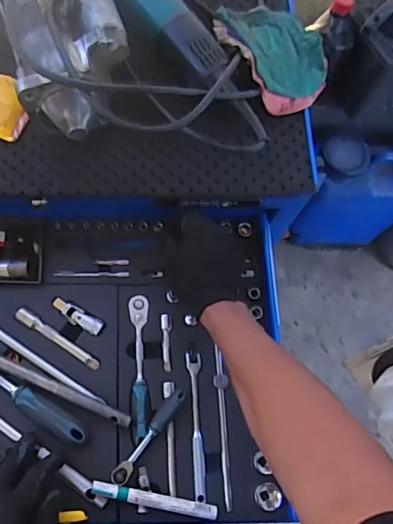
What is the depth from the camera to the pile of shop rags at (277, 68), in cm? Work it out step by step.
Edges: (221, 7), (294, 113)
Actual size parallel to the image plane ≈ 16.5 cm
Size in the image = √((294 − 221)² + (113 − 7)²) = 129 px
Focal length ≈ 490 px
Distance from the camera = focal length × actual size ÷ size in the image = 490 × 16.5 ÷ 129 = 62.7 cm
